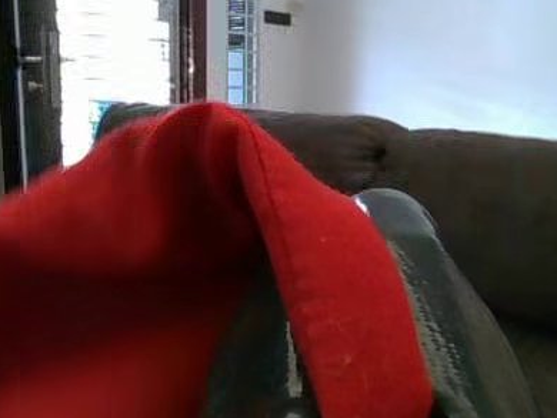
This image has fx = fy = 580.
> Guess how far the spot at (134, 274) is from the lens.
79 millimetres
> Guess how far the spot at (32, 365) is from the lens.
83 millimetres
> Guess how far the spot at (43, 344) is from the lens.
83 millimetres
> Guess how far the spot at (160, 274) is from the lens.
78 millimetres
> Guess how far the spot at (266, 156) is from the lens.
65 millimetres
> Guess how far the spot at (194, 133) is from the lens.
70 millimetres
